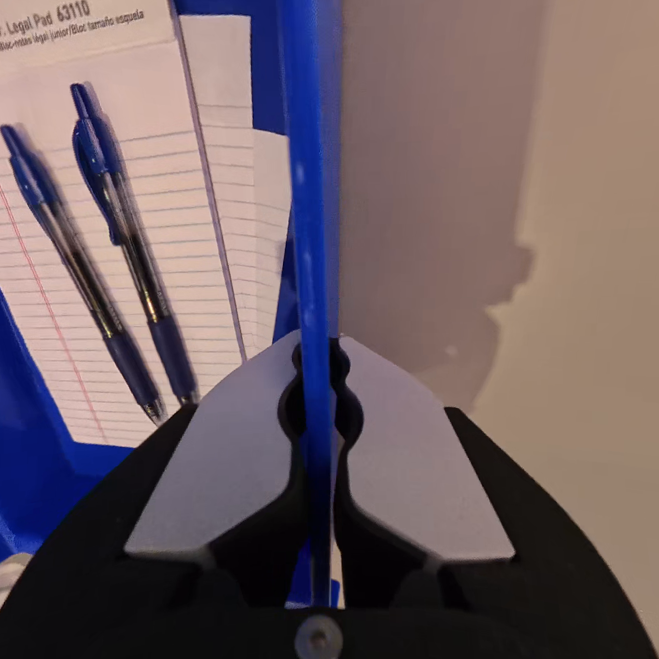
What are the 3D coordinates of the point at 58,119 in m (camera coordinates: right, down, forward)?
(-0.110, -0.083, 0.167)

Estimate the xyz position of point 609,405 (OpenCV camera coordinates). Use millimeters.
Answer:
(115, 33, 159)

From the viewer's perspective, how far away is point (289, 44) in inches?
2.78

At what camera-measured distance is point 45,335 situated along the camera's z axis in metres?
0.21

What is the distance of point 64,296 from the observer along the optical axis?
19.8 centimetres

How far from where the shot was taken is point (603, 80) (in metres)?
0.12

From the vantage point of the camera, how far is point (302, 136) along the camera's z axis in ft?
0.24

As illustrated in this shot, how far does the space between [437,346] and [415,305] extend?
0.81 inches

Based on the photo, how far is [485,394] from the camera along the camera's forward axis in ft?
0.56

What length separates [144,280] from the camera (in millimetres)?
178

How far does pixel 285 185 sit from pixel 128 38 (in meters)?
0.07

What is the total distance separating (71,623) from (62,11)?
0.645 feet

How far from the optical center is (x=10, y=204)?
18.4 centimetres

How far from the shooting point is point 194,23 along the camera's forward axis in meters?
0.15

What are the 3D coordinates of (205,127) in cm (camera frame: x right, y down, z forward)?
(-4.8, -7.6, 16.1)
